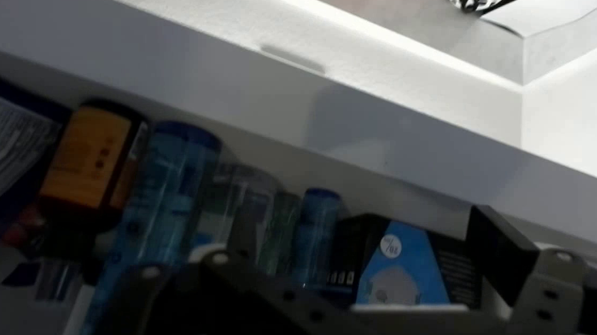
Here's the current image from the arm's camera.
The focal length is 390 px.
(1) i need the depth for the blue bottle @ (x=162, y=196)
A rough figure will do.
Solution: 9 inches
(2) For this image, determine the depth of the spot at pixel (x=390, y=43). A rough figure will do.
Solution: 29 inches
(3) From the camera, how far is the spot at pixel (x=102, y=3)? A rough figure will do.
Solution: 9 inches
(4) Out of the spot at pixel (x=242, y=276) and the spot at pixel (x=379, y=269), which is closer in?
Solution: the spot at pixel (x=242, y=276)
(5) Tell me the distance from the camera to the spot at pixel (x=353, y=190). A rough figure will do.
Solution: 12 inches
